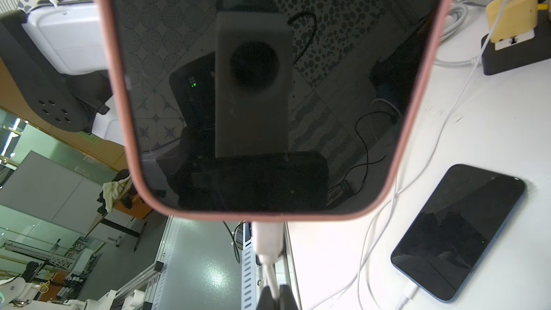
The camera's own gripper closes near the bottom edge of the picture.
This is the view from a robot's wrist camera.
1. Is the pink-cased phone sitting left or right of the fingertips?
Left
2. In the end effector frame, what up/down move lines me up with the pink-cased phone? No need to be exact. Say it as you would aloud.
Up: fifty millimetres
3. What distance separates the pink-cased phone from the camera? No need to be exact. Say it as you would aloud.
Sixty-three millimetres
